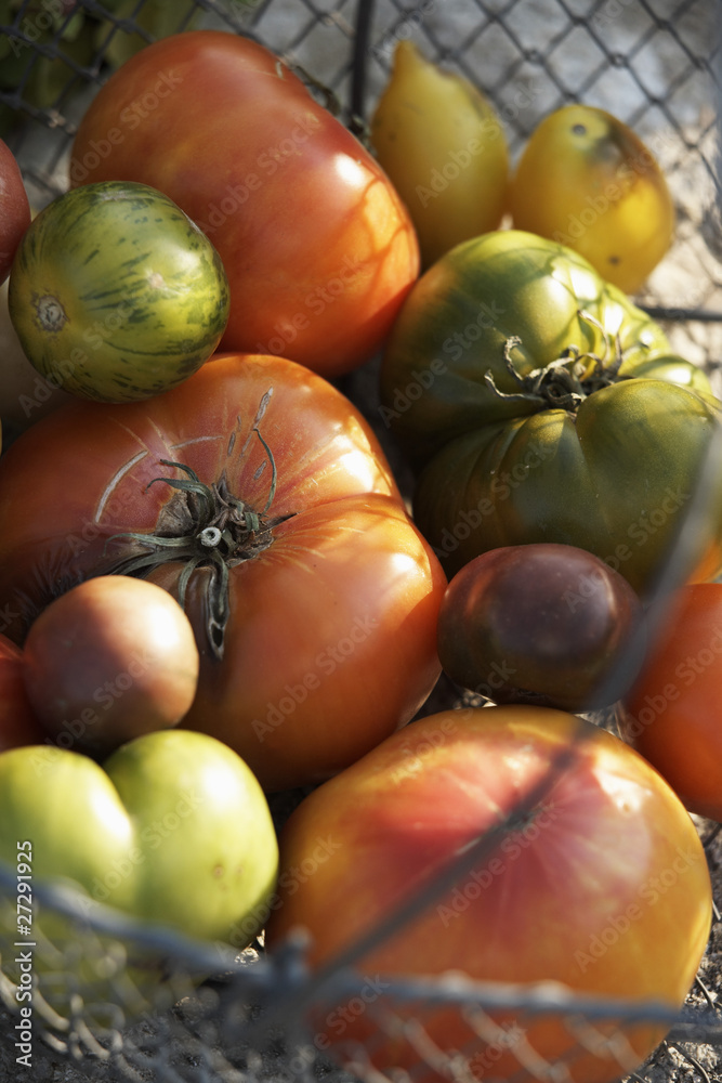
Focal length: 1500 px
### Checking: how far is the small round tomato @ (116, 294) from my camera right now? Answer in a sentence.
The small round tomato @ (116, 294) appears at a camera distance of 32.0 cm.

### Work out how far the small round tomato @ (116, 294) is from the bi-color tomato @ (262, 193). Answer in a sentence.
The vector from the small round tomato @ (116, 294) to the bi-color tomato @ (262, 193) has a length of 6.0 cm.

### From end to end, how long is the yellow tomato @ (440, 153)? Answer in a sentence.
The span of the yellow tomato @ (440, 153) along its longest direction is 5.9 cm.

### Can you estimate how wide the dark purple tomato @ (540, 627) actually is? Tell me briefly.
Measured across, the dark purple tomato @ (540, 627) comes to 4.2 cm.

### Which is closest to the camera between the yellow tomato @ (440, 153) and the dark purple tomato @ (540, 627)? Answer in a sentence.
In the depth comparison of the yellow tomato @ (440, 153) and the dark purple tomato @ (540, 627), the closer one is the dark purple tomato.

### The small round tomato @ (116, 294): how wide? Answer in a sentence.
The physical width of the small round tomato @ (116, 294) comes out to 4.8 cm.

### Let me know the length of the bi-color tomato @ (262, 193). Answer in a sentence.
The span of the bi-color tomato @ (262, 193) along its longest direction is 9.2 cm.

